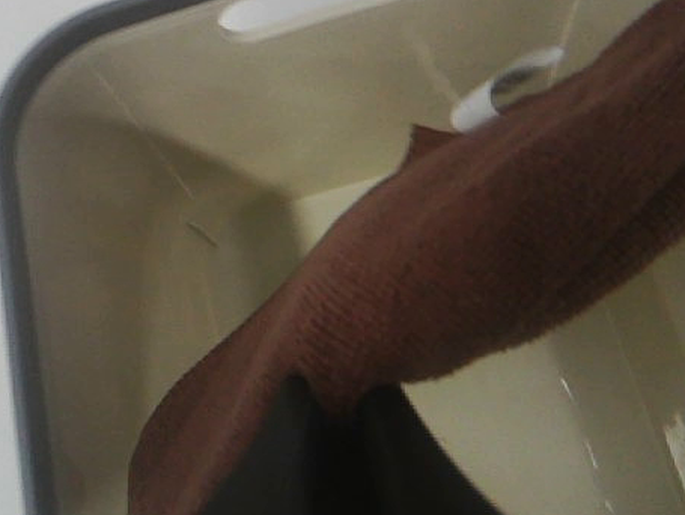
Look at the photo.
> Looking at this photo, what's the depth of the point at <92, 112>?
I'd say 27.5 cm.
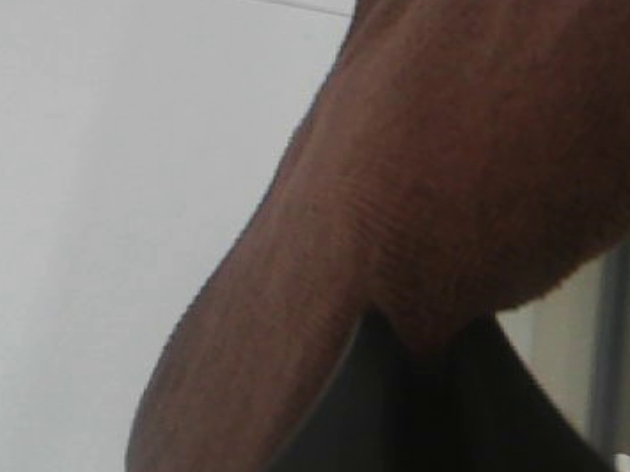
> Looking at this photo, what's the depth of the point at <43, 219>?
I'd say 48.6 cm.
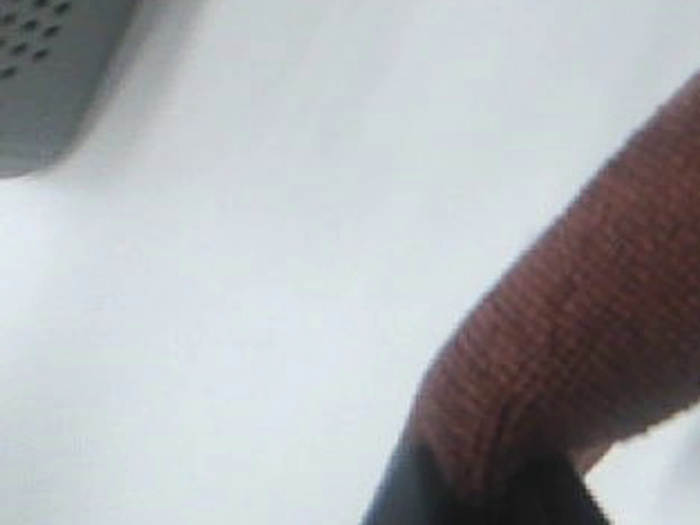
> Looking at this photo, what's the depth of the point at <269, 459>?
I'd say 42.8 cm.
